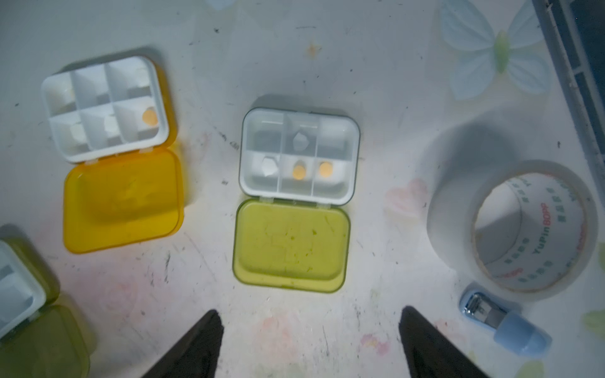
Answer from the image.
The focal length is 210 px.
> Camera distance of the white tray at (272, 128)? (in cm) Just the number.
18.0
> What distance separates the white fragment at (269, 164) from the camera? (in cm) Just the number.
17.9
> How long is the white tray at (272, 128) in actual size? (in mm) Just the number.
96
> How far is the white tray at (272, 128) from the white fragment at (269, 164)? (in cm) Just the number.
2.9
